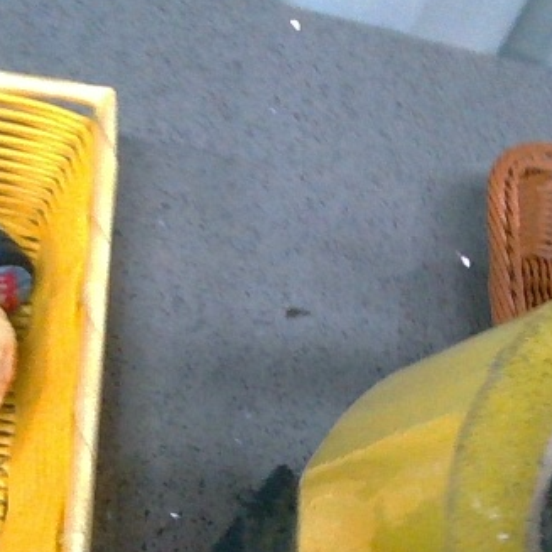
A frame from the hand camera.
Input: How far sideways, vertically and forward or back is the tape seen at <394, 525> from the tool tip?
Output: Left: 0.3 cm, down: 0.1 cm, back: 0.6 cm
